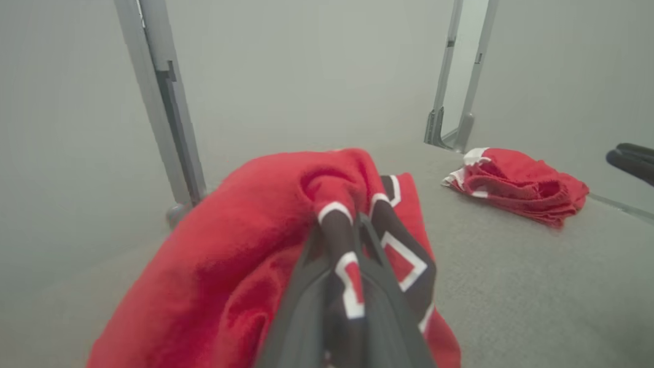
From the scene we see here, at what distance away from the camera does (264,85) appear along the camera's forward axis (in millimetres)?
683

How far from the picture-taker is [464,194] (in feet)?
1.349

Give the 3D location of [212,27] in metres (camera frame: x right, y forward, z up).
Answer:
(-0.207, 0.565, 0.284)

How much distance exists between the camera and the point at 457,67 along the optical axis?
3.737 ft

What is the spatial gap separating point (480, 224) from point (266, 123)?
53.2cm

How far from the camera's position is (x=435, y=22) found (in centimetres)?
101.3

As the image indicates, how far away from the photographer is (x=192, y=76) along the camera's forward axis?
576mm

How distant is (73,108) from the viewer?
46.3 centimetres

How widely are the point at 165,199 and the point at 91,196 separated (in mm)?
121

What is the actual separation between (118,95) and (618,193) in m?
1.286

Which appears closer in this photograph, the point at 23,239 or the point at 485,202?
the point at 485,202

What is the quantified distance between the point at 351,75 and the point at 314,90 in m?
0.137

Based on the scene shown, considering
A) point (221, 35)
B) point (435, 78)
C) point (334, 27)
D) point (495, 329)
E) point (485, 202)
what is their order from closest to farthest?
point (495, 329), point (485, 202), point (221, 35), point (334, 27), point (435, 78)

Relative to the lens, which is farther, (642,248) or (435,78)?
(435,78)

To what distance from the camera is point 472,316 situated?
0.240 m

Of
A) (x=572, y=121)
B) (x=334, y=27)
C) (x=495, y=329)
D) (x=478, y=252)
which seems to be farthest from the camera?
(x=572, y=121)

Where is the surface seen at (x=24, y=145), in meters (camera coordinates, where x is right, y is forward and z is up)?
(-0.430, 0.437, 0.054)

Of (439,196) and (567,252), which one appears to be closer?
(567,252)

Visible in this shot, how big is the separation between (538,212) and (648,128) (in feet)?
2.470

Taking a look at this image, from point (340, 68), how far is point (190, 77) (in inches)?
15.34

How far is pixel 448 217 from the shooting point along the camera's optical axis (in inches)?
14.33

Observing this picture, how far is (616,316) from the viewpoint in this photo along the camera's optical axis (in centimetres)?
24.4

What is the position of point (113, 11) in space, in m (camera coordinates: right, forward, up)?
(-0.312, 0.456, 0.252)
